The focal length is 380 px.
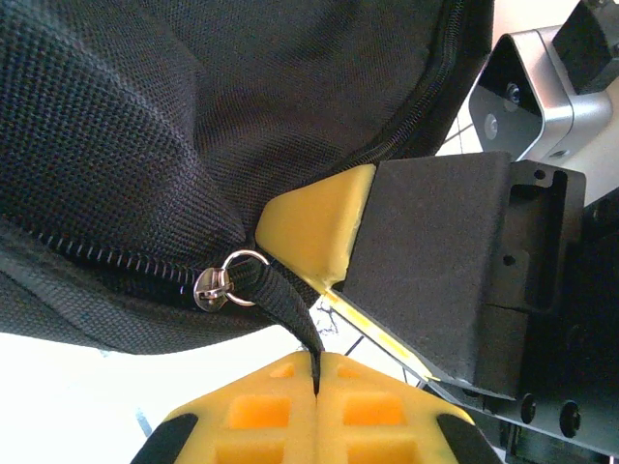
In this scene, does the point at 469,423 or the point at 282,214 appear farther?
the point at 282,214

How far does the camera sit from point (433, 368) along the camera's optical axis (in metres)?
0.089

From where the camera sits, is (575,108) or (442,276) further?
(575,108)

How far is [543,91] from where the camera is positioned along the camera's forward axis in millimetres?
120

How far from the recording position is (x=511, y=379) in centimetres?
8.7

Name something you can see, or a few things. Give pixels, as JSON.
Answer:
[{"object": "small metal ring", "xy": [249, 253]}, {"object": "black zip pull strap", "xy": [286, 301]}]

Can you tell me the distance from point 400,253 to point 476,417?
0.329m

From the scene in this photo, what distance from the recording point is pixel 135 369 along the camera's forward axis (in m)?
0.165

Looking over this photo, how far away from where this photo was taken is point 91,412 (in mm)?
153

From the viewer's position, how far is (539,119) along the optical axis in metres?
0.122

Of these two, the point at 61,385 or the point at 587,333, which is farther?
the point at 61,385

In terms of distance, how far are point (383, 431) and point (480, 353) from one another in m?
0.039

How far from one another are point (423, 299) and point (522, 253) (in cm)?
3.0

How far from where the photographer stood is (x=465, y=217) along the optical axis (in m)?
0.093

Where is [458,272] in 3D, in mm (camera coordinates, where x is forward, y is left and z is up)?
(90, -36, -9)

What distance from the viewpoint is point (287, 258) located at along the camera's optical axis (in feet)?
0.352

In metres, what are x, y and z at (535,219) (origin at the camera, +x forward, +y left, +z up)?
(0.102, -0.061, 0.004)
